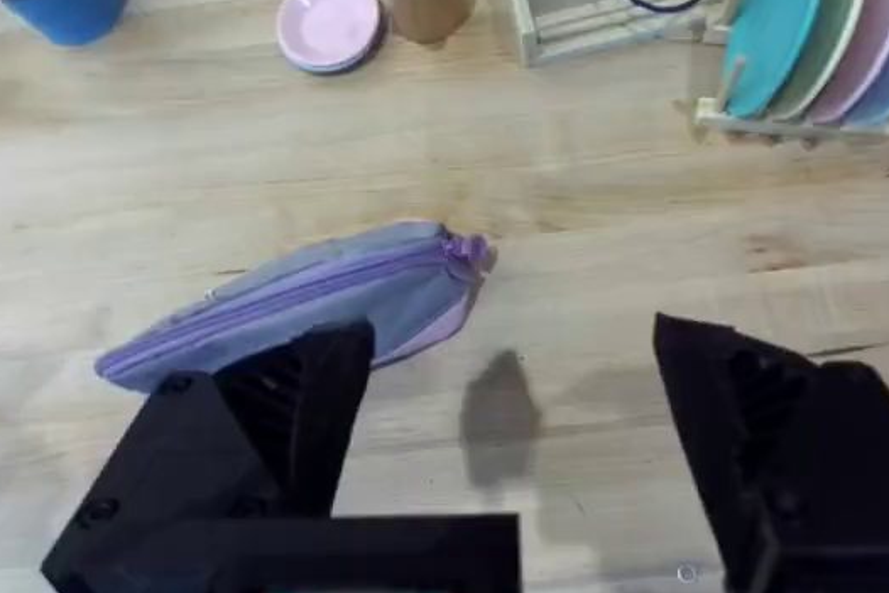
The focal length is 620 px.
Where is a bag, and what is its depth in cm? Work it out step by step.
Location: (299, 303)
Opposite edges: (95, 371), (491, 267)
Span in the image = sqrt((491 - 95)^2 + (371 - 267)^2) = 409 px
Physical span: about 24.0 cm
Depth = focal length * physical span / span in the image = 620 * 24.0 / 409 = 36.4 cm
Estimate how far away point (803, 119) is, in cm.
40.7
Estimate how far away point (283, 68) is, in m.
0.48
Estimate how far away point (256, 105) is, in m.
0.47
